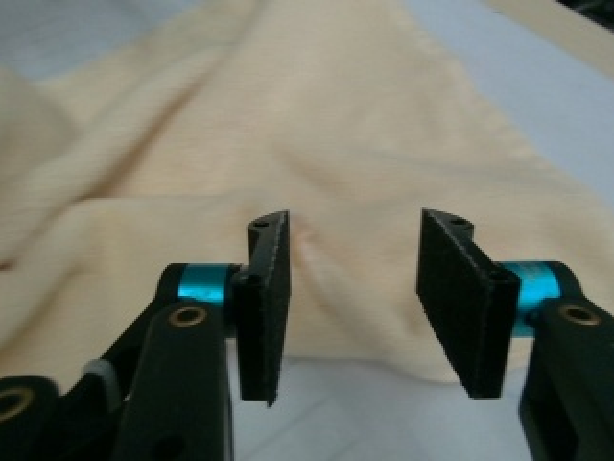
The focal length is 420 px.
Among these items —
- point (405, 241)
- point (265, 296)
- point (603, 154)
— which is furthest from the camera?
point (603, 154)

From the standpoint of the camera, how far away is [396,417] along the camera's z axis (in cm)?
16.5

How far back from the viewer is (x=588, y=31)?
292mm

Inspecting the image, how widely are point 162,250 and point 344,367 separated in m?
0.101

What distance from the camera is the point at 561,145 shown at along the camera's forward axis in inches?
9.32

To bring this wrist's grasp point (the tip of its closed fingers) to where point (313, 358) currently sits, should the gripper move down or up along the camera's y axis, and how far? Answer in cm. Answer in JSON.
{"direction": "down", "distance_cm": 4.6}

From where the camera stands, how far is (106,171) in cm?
21.6

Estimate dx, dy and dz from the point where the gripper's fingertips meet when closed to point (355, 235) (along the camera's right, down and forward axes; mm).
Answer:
(13, -6, 88)

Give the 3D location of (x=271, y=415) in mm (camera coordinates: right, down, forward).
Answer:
(-14, 74, 166)

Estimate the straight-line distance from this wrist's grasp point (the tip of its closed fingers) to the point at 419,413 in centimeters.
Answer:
9.1

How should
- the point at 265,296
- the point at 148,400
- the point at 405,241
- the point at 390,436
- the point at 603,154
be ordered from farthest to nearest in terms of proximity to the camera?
1. the point at 603,154
2. the point at 405,241
3. the point at 390,436
4. the point at 265,296
5. the point at 148,400

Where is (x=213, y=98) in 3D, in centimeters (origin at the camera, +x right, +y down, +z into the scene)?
(-5.3, -7.5, 23.9)

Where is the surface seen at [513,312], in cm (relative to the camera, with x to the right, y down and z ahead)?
(3.6, 1.4, 7.2)

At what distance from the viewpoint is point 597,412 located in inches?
1.98

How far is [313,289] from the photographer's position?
0.190 m

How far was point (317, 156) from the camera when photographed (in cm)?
22.5

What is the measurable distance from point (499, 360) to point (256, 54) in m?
0.231

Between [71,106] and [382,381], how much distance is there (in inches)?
9.46

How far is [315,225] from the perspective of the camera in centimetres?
20.6

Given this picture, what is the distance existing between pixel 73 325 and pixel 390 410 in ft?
0.471

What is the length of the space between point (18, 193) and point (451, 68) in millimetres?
260

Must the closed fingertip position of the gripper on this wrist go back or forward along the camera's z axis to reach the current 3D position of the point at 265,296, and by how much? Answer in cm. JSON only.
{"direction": "back", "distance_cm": 3.7}

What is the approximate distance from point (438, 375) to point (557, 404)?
4.40 inches

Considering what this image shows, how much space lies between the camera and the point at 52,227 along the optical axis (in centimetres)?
20.2

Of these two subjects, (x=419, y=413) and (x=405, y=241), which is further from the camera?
(x=405, y=241)

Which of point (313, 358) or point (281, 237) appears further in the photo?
point (313, 358)

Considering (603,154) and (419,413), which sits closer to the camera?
(419,413)
